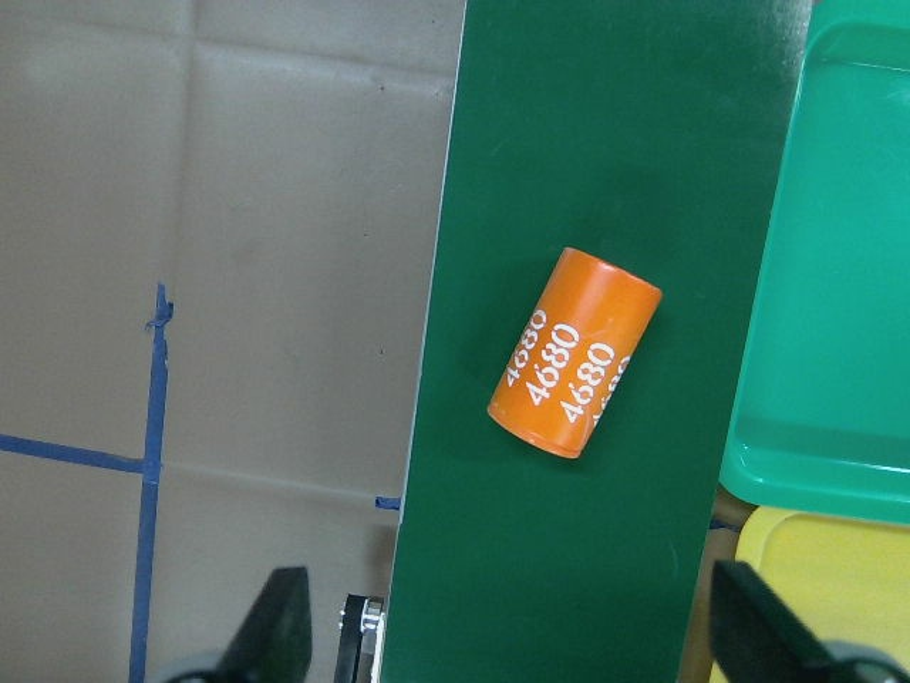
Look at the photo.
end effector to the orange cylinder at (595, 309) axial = 11.7 centimeters
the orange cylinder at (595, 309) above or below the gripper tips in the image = above
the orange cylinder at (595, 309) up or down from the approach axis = up
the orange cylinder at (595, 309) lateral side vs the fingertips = right
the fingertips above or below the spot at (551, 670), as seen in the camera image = above
